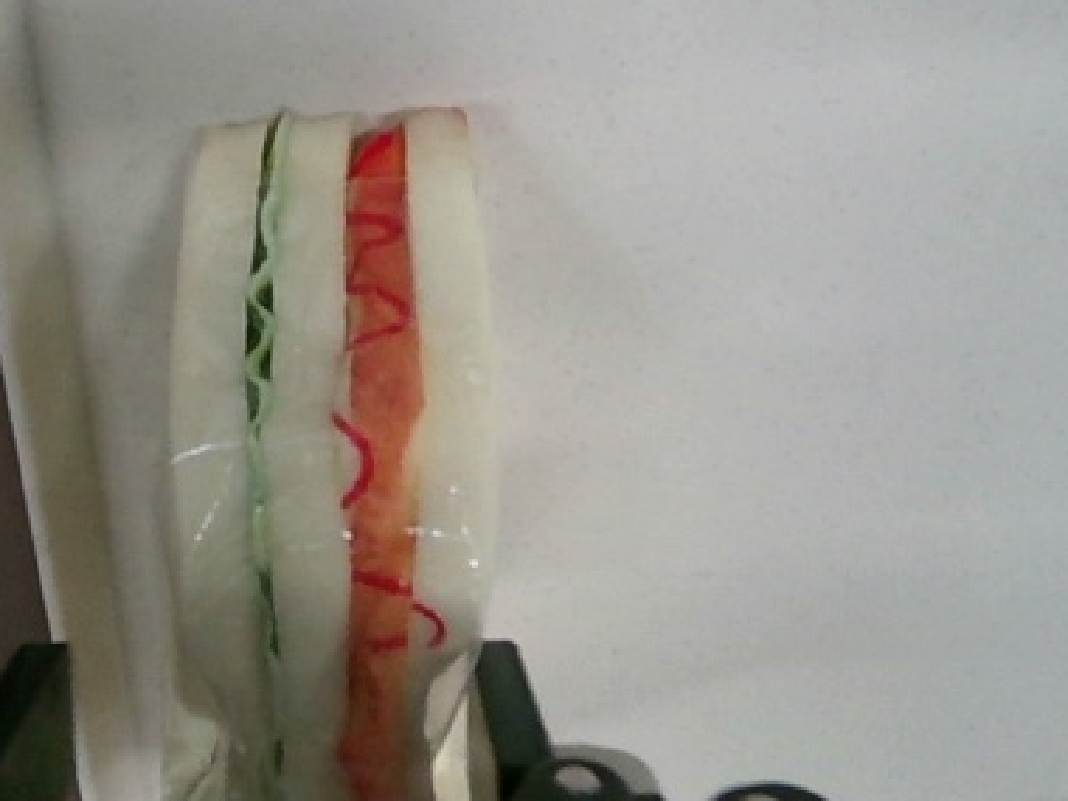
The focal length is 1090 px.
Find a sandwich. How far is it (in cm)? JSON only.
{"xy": [330, 490], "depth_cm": 14.6}
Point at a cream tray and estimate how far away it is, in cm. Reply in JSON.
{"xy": [867, 293], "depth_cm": 21.7}
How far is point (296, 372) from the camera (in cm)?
15.0
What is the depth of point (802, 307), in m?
0.22
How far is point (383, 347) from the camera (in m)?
0.15
